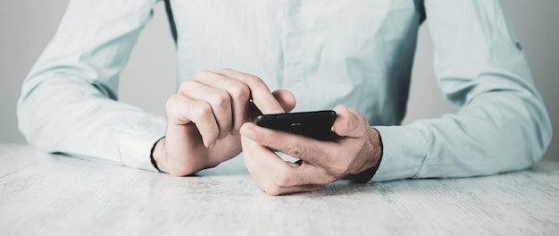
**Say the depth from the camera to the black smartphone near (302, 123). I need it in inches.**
It's roughly 35.1 inches from the lens.

